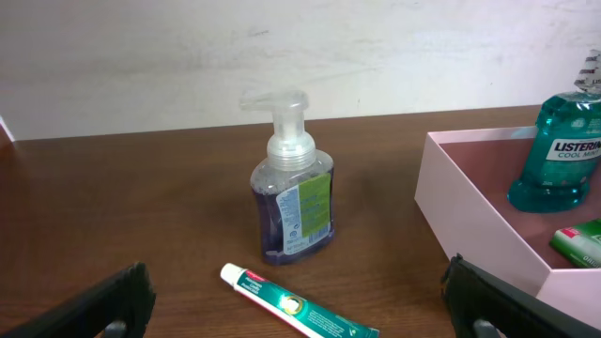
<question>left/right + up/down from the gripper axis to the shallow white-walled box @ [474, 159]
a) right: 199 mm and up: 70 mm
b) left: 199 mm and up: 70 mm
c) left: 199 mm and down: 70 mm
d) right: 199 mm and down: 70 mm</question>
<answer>d) right: 199 mm and down: 70 mm</answer>
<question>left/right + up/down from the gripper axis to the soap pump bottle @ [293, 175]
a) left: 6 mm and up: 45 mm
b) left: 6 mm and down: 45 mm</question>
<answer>b) left: 6 mm and down: 45 mm</answer>
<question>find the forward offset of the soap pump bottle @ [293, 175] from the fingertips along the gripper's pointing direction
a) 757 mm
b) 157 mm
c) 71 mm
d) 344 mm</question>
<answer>b) 157 mm</answer>
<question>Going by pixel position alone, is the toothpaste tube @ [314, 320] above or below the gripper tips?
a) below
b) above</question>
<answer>a) below</answer>
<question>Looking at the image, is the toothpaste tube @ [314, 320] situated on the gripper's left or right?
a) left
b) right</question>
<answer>b) right</answer>
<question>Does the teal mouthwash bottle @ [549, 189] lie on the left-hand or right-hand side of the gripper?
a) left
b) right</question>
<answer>b) right</answer>
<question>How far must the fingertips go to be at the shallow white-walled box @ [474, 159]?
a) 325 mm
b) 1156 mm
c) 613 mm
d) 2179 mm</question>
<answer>a) 325 mm</answer>
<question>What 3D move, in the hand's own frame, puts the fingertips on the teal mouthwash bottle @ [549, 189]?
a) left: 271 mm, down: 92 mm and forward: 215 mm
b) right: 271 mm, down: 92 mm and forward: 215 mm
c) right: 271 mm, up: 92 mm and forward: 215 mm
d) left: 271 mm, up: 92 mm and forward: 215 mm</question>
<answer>b) right: 271 mm, down: 92 mm and forward: 215 mm</answer>
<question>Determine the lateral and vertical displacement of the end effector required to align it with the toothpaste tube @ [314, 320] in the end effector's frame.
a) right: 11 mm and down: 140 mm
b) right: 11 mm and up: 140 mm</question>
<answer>a) right: 11 mm and down: 140 mm</answer>
